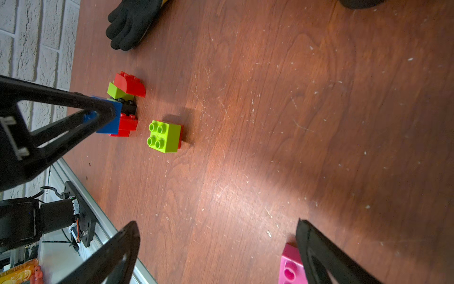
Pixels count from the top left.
> to reach the lime green lego brick at (163,140) do the jaws go right?
no
> How far ahead of the fingertips is the lime green lego brick at (163,140), measured along the gripper's pointing direction? Roughly is fine.
4 inches
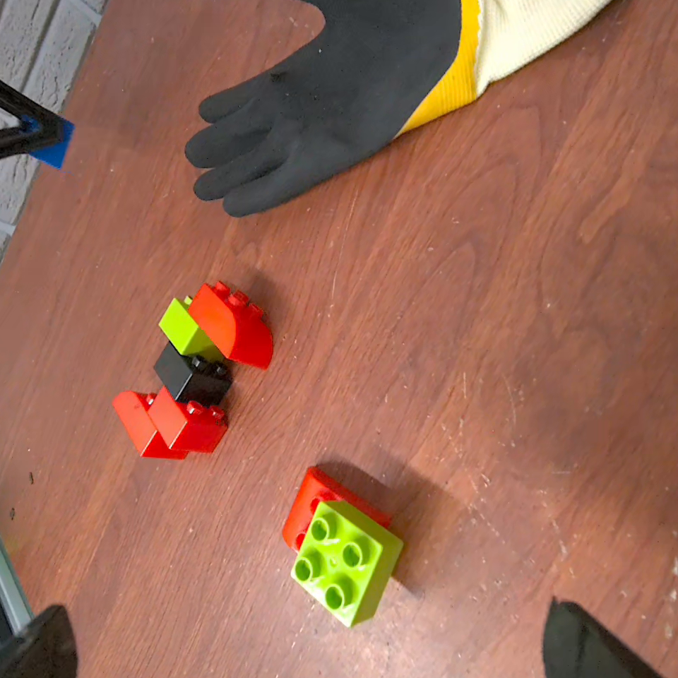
> to reach the lime green lego brick at (348,556) do the jaws go right?
yes
> How far ahead of the fingertips is the lime green lego brick at (348,556), measured along the gripper's pointing direction? Roughly is fine.
3 inches
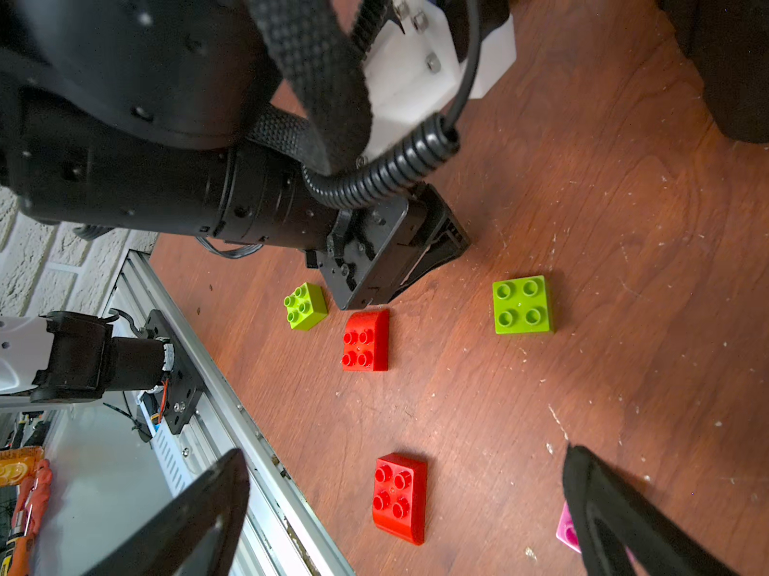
> to reach the lime green studded brick at (519,296) do the jaws go right?
yes
> How far ahead of the fingertips is the lime green studded brick at (519,296), measured along the gripper's pointing direction? Roughly is fine.
4 inches
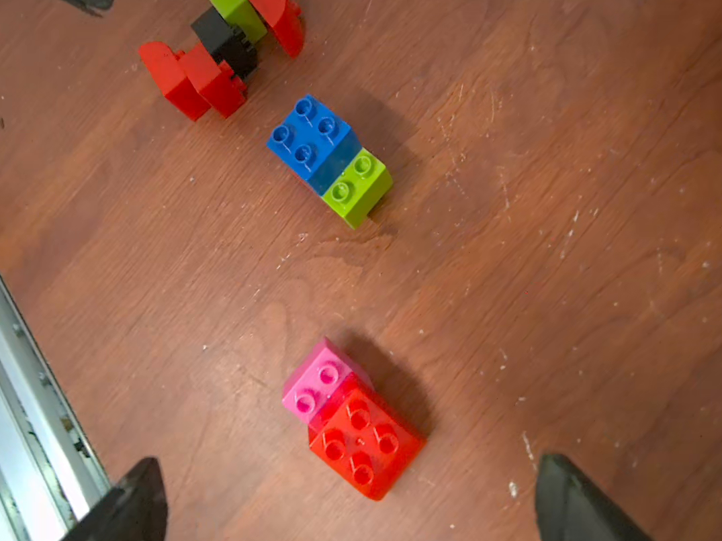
> to reach the pink brick at (326,369) do the jaws go right?
no
> How far ahead of the fingertips is the lime green brick at (357,190), measured along the gripper's pointing direction? Roughly is fine.
5 inches
